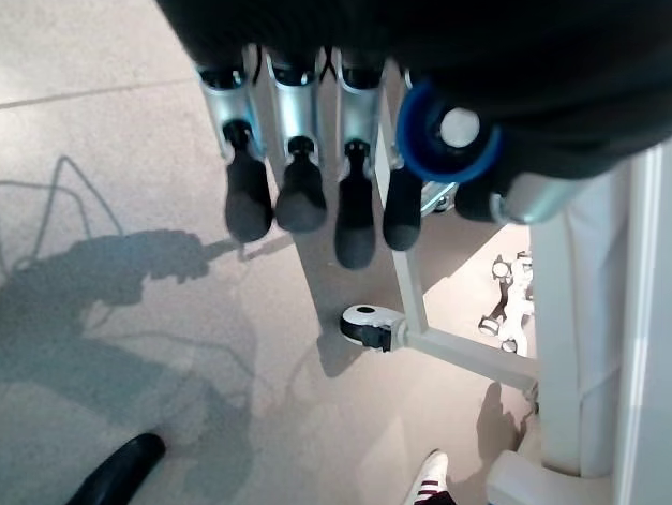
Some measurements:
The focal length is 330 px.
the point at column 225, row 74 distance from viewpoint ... 104 mm
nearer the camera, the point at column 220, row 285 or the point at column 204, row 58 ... the point at column 204, row 58
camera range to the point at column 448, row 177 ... 89 mm
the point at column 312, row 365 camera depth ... 730 mm
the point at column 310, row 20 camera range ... 66 mm
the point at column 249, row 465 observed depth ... 648 mm
